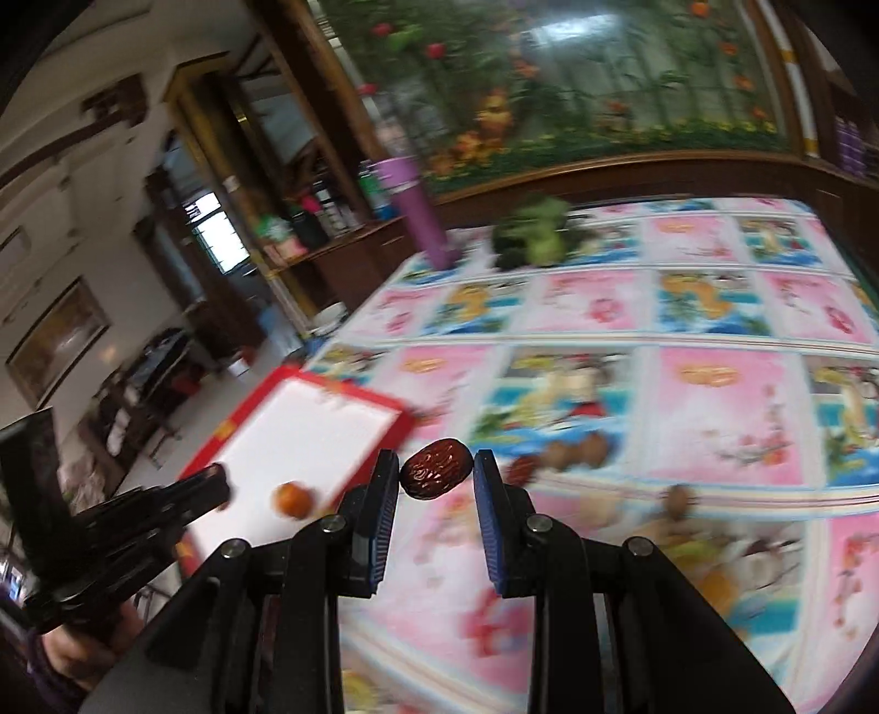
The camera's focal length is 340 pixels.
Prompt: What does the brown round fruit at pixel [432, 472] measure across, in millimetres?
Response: 19 mm.

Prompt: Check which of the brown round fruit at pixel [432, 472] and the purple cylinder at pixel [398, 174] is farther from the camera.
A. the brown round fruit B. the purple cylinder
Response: B.

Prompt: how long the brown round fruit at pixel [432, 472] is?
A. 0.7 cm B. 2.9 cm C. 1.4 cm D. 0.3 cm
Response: B.

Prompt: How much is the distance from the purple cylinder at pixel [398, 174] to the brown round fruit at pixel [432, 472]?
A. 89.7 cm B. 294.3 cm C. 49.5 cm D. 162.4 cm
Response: C.

